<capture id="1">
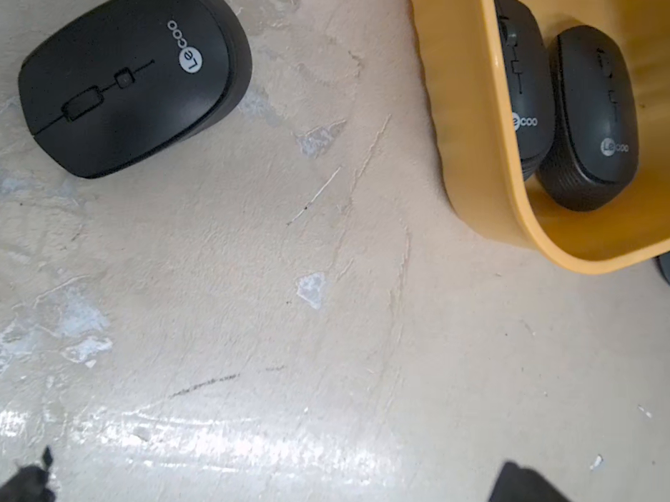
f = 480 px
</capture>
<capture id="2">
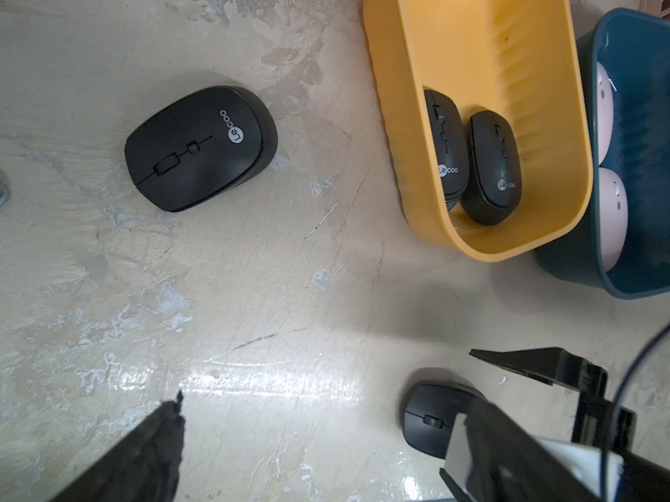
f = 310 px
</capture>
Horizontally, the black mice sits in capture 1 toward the left.
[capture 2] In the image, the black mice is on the left.
